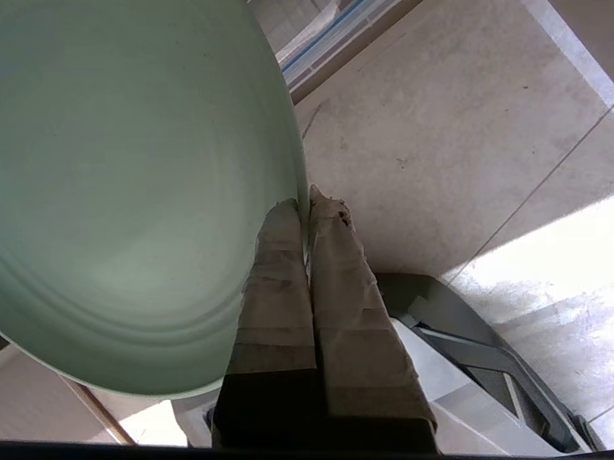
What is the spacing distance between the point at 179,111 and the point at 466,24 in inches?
21.01

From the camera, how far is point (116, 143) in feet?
0.540

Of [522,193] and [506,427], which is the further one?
[522,193]

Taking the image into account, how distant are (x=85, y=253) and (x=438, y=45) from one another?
0.551 m

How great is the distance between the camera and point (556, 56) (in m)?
0.551

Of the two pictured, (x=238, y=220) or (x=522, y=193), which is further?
(x=522, y=193)

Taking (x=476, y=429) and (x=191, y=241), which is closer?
(x=191, y=241)

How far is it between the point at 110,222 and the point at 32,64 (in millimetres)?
70

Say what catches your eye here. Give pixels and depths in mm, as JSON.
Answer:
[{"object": "dish", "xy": [71, 191], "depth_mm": 175}]

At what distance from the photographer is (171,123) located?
15.4 cm

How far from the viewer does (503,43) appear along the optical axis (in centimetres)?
56.0

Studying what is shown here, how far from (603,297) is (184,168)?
710mm

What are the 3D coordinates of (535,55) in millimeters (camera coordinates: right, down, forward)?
(292, -225, 556)

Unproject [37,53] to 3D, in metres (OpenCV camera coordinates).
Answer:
(-0.104, -0.069, 0.150)

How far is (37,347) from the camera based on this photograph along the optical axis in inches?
6.87

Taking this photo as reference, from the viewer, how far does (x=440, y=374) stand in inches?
20.22

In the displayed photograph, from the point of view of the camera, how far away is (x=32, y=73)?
6.09 inches

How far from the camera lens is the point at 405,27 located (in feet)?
1.574
